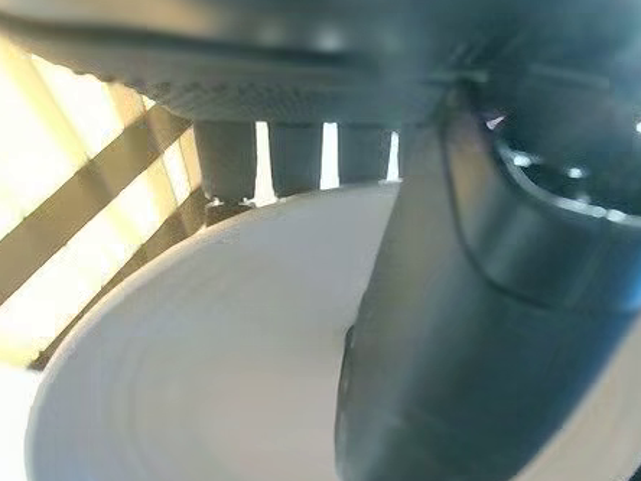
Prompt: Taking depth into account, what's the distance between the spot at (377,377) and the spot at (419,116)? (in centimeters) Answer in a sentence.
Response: Measured in 3D, the distance from the spot at (377,377) to the spot at (419,116) is 5.0 centimeters.

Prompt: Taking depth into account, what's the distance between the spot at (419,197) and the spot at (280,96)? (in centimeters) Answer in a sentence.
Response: Measured in 3D, the distance from the spot at (419,197) to the spot at (280,96) is 2.8 centimeters.

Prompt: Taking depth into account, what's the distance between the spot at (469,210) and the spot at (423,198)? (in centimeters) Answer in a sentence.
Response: Measured in 3D, the distance from the spot at (469,210) to the spot at (423,198) is 1.0 centimeters.

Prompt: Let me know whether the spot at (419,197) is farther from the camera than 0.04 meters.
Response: yes

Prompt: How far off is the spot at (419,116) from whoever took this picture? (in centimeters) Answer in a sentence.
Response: The range from the camera to the spot at (419,116) is 7.0 centimeters.

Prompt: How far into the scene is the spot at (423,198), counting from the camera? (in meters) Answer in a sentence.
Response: Along the camera's viewing axis, the spot at (423,198) is 0.068 meters out.

